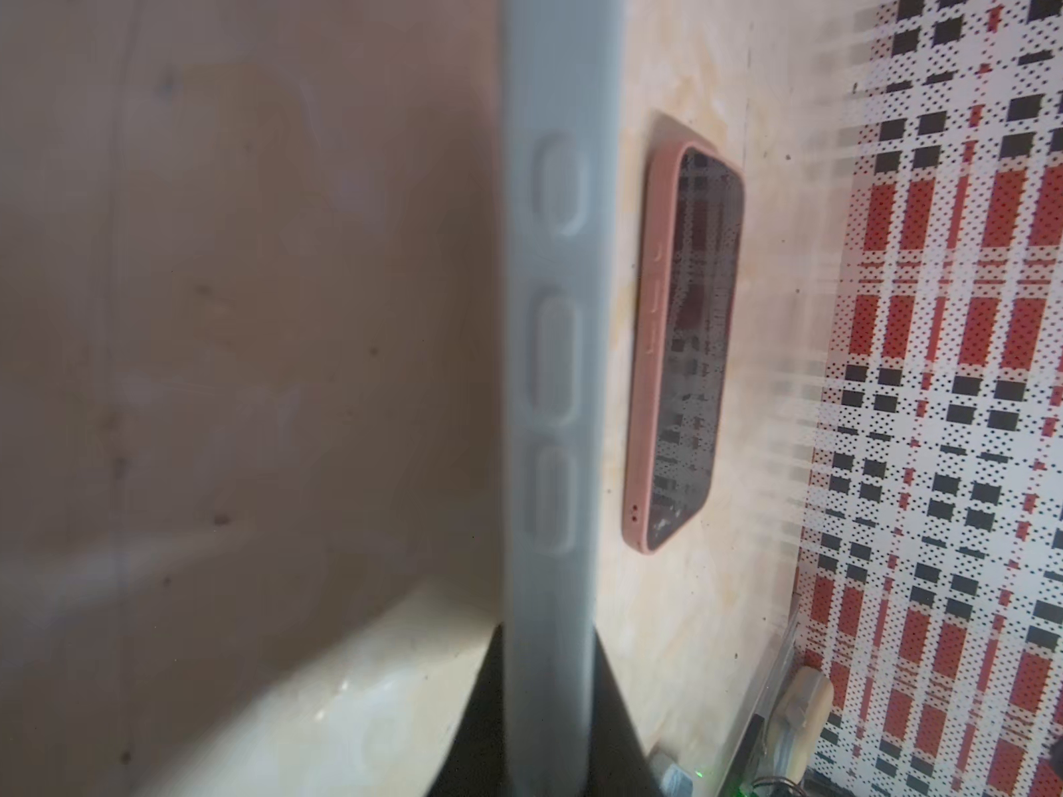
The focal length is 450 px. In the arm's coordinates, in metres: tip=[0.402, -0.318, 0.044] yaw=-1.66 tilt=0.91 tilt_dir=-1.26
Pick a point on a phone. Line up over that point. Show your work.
Phone: pixel (695, 197)
Spot straight below the gripper: (444, 596)
Offset right in the image ≈ 0.100 m
Offset up in the image ≈ 0.105 m
Image right, in the arm's axes = (cos(yaw), sin(yaw)) = (cos(-1.66), sin(-1.66)) = (-0.089, -0.996)
Image up, in the arm's axes = (-sin(yaw), cos(yaw)) = (0.996, -0.089)
Move = offset right × image right + offset up × image up = 0.100 × (-0.089, -0.996) + 0.105 × (0.996, -0.089) = (0.096, -0.109) m
New position = tip + move = (0.402, -0.318) + (0.096, -0.109) = (0.498, -0.427) m
Distance to move = √(0.096² + (-0.109)²) = 0.145 m
Lined up before moving (within 0.02 m)? 0.145 ≥ 0.02, so no
